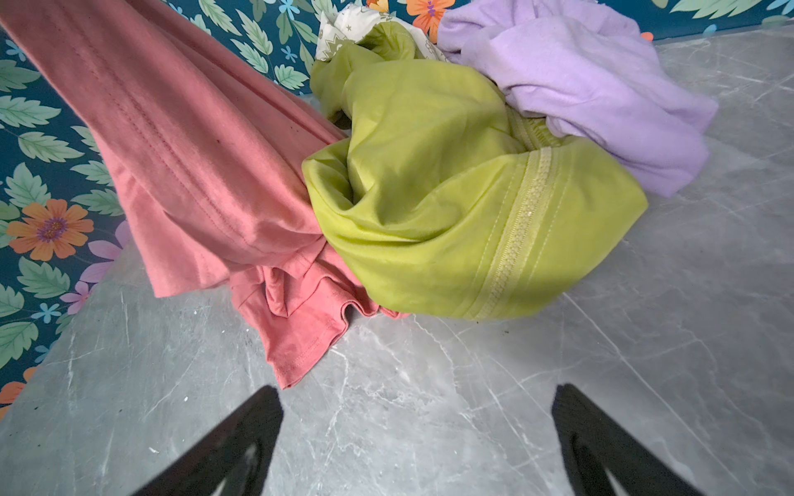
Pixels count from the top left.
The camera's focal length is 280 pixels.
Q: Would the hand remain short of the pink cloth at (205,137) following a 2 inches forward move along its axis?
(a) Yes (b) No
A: (a)
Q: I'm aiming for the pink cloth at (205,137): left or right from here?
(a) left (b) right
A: (a)
